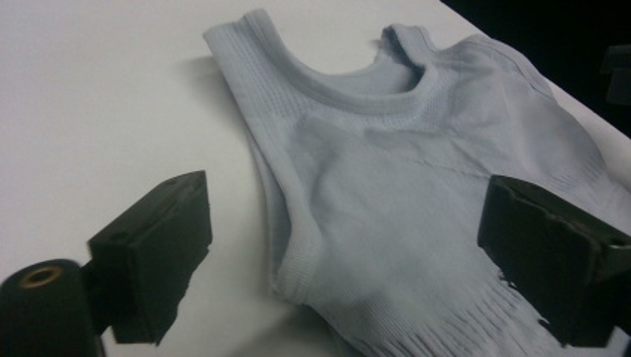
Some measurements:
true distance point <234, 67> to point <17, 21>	6.1 in.
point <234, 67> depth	8.5 in.
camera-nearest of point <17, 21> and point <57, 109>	Point <57, 109>.
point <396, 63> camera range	12.0 in.
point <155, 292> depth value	2.6 in.
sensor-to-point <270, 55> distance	8.6 in.
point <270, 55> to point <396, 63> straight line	5.6 in.
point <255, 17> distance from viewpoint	8.4 in.
